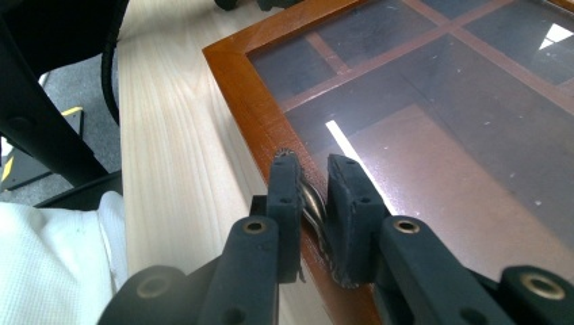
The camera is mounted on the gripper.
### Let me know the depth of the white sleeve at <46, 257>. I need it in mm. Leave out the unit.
246

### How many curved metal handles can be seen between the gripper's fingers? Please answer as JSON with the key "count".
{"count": 1}

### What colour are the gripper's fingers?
Black

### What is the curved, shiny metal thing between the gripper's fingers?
A metal handle

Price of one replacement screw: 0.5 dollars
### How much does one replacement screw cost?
One replacement screw costs 0.5 dollars.

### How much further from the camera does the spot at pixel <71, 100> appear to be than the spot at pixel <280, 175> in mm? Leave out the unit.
1386

